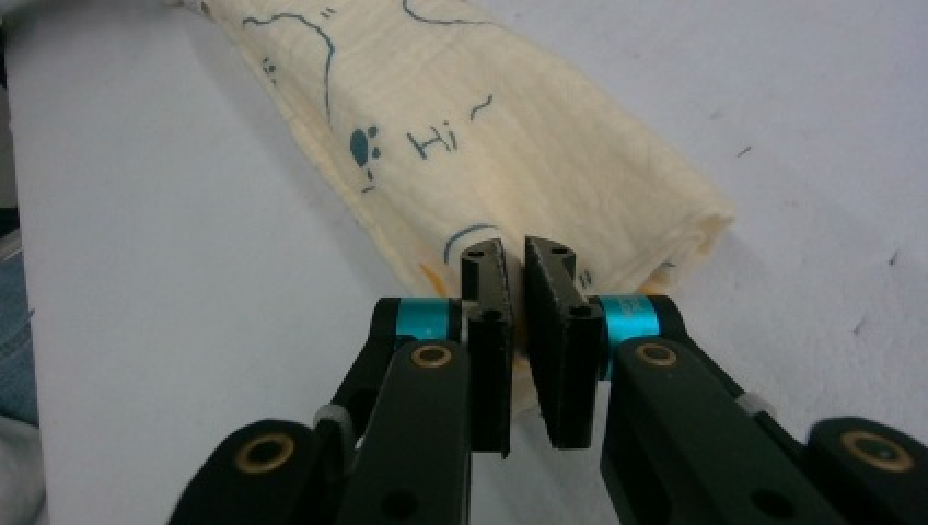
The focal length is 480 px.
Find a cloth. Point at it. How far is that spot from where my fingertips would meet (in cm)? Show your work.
Where the fingertips would meet: pixel (501, 289), depth ~ 11.2 cm
Cloth: pixel (471, 147), depth ~ 13.6 cm
Ahead = object depth - fingertip depth = 13.6 - 11.2 = 2.4 cm
Right of the fingertips ~ -0.6 cm
Down from the fingertips ~ -3.9 cm
Total distance = sqrt(ahead**2 + right**2 + down**2) = sqrt(2.4**2 + (-0.6)**2 + (-3.9)**2) = 4.6 cm
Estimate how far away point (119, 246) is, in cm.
18.4
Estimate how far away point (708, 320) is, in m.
0.112
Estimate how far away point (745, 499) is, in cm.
4.4
